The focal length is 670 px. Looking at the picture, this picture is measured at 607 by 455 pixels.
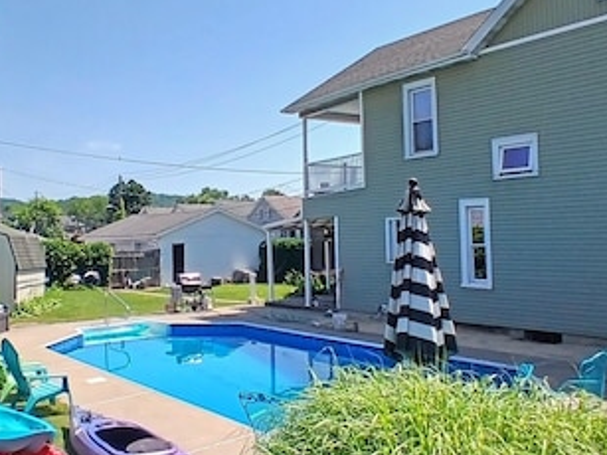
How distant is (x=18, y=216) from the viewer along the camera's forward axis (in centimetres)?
6523

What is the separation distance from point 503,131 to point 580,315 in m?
4.20

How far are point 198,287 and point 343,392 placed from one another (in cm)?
2129

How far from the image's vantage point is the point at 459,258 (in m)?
15.9

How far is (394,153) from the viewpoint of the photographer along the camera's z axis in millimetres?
17498

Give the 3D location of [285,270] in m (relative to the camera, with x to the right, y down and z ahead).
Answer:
(-0.94, 2.10, 33.39)

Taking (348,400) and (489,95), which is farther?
(489,95)

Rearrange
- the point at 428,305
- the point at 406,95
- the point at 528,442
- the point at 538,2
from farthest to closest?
the point at 406,95 → the point at 538,2 → the point at 428,305 → the point at 528,442

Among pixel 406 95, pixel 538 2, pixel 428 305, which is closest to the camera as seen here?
pixel 428 305

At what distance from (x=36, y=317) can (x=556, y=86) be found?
15.6 meters

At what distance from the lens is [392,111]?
17.6 meters

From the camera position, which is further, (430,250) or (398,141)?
(398,141)

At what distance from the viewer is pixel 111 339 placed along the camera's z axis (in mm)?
17329

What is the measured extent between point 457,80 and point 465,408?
13.6m

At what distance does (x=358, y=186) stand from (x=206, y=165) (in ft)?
137

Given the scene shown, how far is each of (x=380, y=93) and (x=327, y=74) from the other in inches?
194

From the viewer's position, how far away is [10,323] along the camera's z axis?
18411mm

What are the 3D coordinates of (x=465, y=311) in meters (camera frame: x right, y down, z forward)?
(3.66, 1.91, 15.80)

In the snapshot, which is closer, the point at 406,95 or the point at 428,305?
the point at 428,305

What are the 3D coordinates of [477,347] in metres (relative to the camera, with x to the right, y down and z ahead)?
(3.41, 2.36, 13.76)

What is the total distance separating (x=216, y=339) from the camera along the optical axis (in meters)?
17.9

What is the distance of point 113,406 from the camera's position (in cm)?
904

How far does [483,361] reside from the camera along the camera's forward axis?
12361 mm
